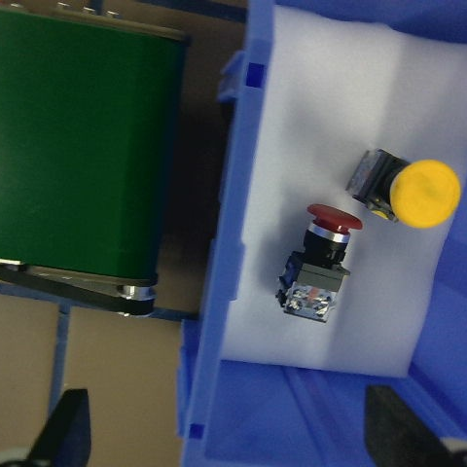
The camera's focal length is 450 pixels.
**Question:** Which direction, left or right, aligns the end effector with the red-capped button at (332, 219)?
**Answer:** right

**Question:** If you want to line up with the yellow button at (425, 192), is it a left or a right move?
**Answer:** right

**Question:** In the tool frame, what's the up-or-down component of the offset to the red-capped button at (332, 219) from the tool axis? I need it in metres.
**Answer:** 0.052 up

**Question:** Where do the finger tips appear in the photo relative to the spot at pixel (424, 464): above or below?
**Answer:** above

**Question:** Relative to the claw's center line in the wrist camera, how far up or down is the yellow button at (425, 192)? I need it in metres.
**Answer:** 0.070 up

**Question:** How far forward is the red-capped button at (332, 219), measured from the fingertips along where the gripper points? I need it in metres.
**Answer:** 0.136

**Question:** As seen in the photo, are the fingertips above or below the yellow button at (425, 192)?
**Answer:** below

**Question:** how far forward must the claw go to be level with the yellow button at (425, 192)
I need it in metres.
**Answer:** 0.100

